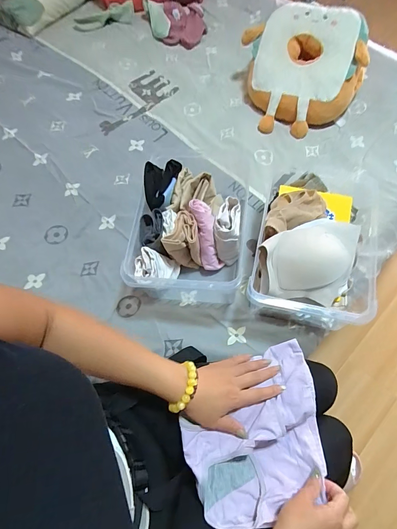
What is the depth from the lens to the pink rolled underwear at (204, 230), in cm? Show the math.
Edges: (198, 199), (214, 271)
Actual size across the view ≈ 15.8 cm
Size in the image = √((214 - 198)² + (271 - 199)²) = 74 px
Focal length ≈ 300 px
Distance = focal length × actual size / size in the image = 300 × 15.8 / 74 = 64.1 cm
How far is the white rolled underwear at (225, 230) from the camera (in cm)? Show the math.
Edges: (230, 196), (225, 265)
Actual size across the view ≈ 15.1 cm
Size in the image = √((230 - 225)² + (265 - 196)²) = 69 px
Distance = focal length × actual size / size in the image = 300 × 15.1 / 69 = 65.7 cm
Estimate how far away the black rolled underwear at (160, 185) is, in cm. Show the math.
Edges: (150, 162), (150, 211)
Actual size across the view ≈ 10.3 cm
Size in the image = 211 - 162 = 49 px
Distance = focal length × actual size / size in the image = 300 × 10.3 / 49 = 63.1 cm
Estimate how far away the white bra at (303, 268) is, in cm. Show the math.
Edges: (260, 253), (356, 253)
Actual size across the view ≈ 18.7 cm
Size in the image = 356 - 260 = 96 px
Distance = focal length × actual size / size in the image = 300 × 18.7 / 96 = 58.4 cm
